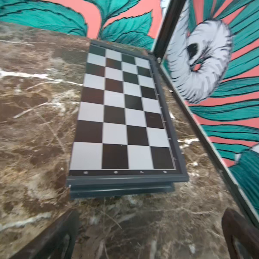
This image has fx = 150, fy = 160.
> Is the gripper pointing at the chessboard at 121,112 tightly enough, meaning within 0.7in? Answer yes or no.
no
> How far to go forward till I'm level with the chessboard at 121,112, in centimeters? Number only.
12.0
